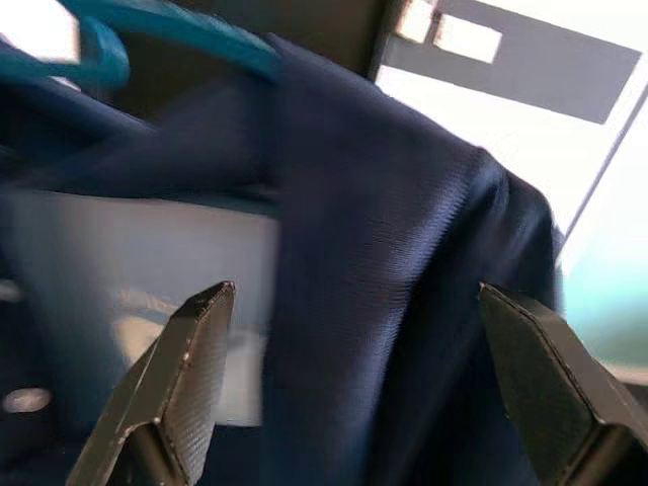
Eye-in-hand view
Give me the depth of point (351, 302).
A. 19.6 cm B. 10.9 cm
B
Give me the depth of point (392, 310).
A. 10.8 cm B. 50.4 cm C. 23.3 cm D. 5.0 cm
A
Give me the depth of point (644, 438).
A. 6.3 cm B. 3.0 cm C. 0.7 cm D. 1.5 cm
A
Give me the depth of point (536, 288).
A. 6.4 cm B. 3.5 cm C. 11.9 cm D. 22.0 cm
C
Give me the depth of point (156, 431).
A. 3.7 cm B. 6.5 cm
B
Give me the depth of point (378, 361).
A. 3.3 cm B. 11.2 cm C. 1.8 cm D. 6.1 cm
B
